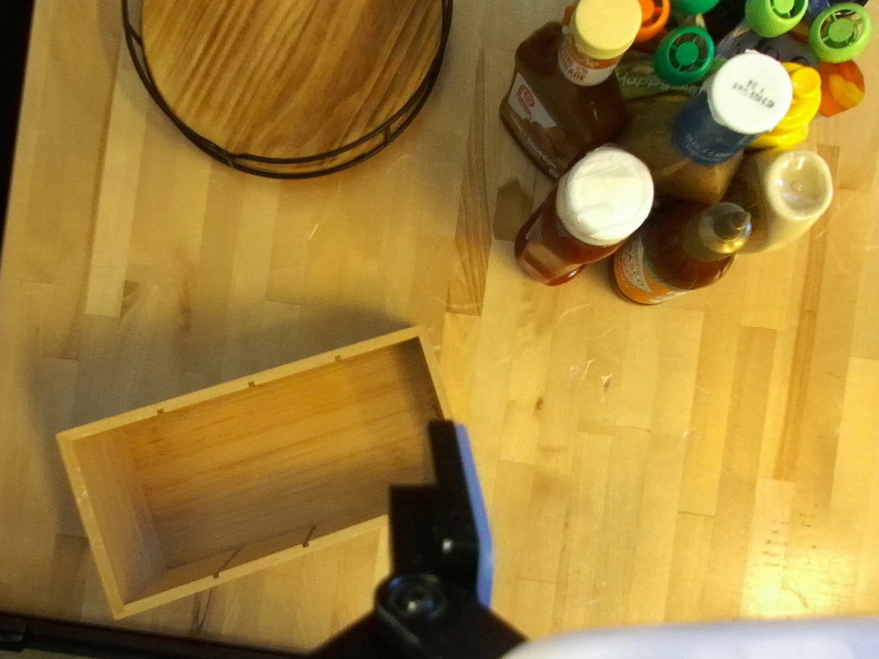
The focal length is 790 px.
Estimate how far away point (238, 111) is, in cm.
59.9
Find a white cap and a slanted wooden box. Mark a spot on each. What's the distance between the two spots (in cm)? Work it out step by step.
White cap: pixel (606, 186), depth ≈ 46.5 cm
Slanted wooden box: pixel (228, 477), depth ≈ 61.4 cm
Offset in the image plane ≈ 31.0 cm
Depth offset = 61.4 - 46.5 = 14.9 cm
Total distance = sqrt(offset in the image plane^2 + depth offset^2) = sqrt(31.0^2 + 14.9^2) = 34.4 cm
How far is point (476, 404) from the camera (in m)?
0.615
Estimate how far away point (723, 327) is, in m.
0.609
